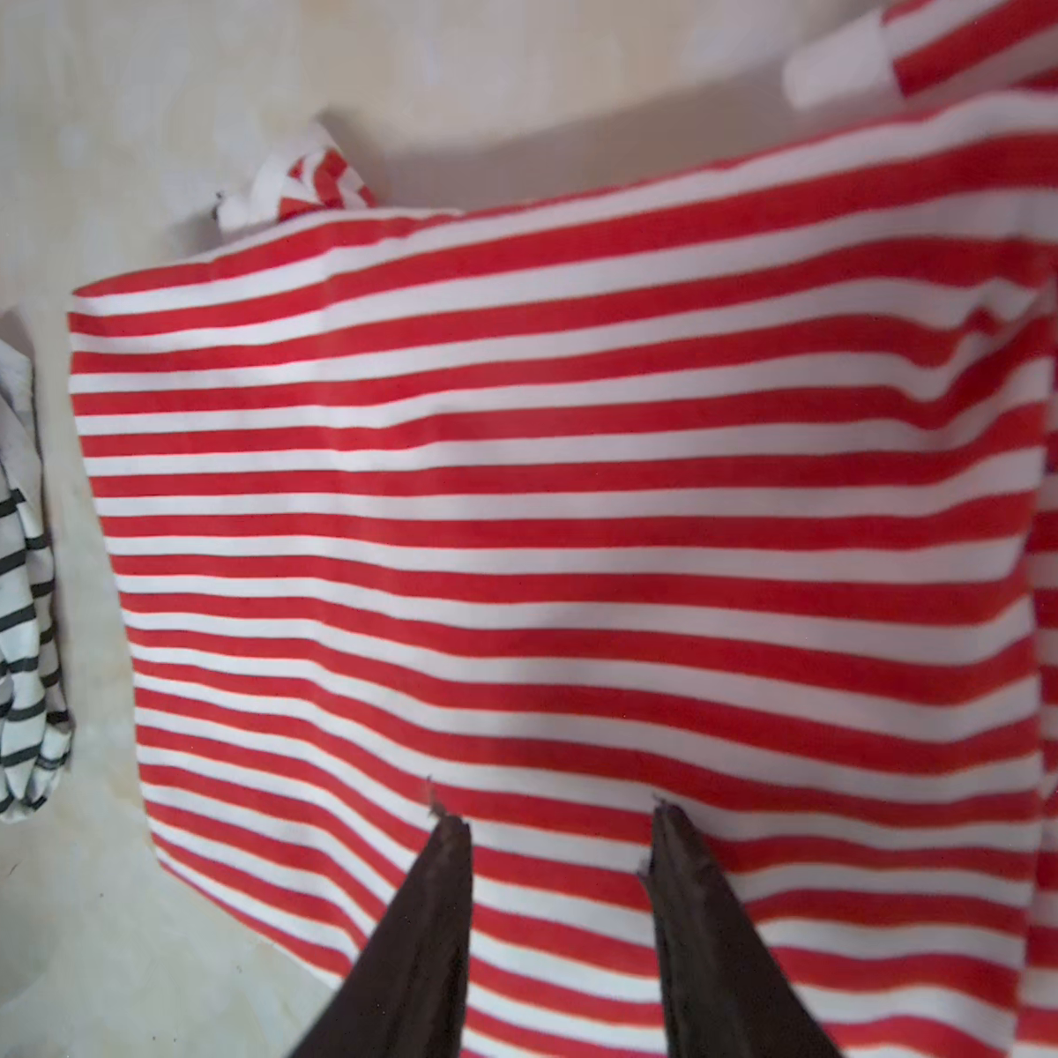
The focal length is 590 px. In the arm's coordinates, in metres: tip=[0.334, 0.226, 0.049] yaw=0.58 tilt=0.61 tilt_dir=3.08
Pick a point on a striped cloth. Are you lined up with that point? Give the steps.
Striped cloth: at (592, 504)
Where the gripper would land if it went straight down: (596, 794)
Offset right in the picture ≈ -0.003 m
Offset up in the picture ≈ 0.049 m
Picture right, in the arm's axes = (cos(yaw), sin(yaw)) = (cos(0.58), sin(0.58)) = (0.836, 0.548)
Picture up, in the arm's axes = (-sin(yaw), cos(yaw)) = (-0.548, 0.836)
Move = offset right · picture right + offset up · picture up = -0.003 · (0.836, 0.548) + 0.049 · (-0.548, 0.836) = (-0.029, 0.039) m
Goal = tip + move = (0.334, 0.226) + (-0.029, 0.039) = (0.305, 0.265) m
Length of the move = √((-0.029)² + 0.039²) = 0.049 m
Lined up (within 0.02 m)? 0.049 ≥ 0.02, so no
